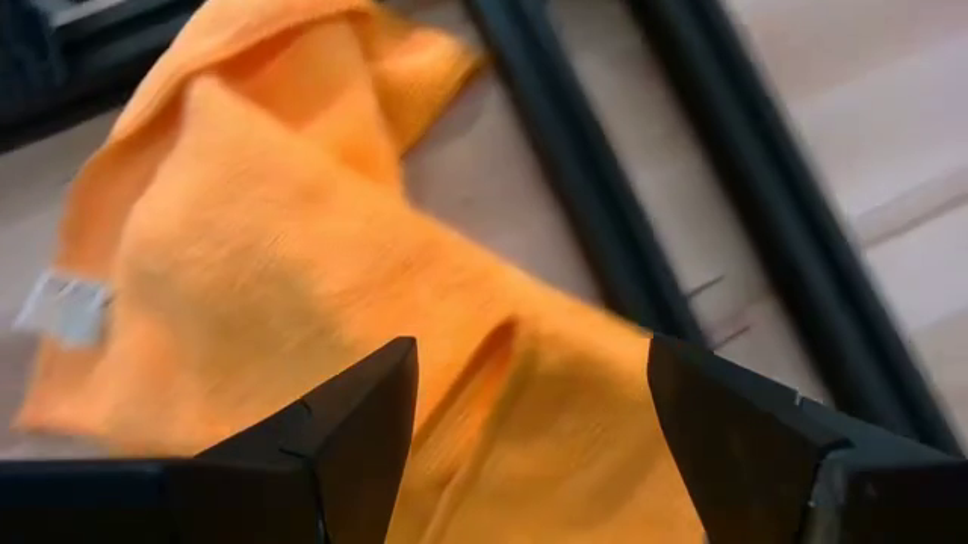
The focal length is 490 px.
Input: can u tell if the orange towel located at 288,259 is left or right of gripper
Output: Left, as far as I can tell.
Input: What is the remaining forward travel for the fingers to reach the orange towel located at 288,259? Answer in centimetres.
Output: The orange towel located at 288,259: 3.2 centimetres.
